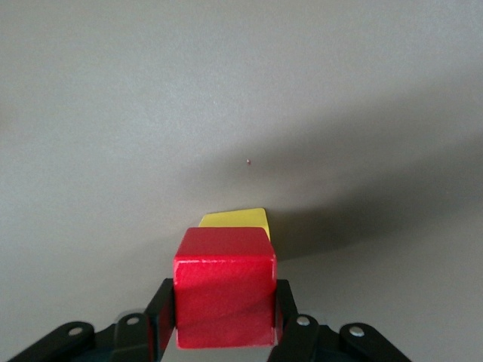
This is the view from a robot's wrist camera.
Tell me how wide the red block is. (in inches) Tell me briefly.

Edge to edge, the red block spans 2.0 inches.

From where this photo was taken, how far away is the red block? (in inches) Tell me briefly.

The scene depth at the red block is 5.7 inches.

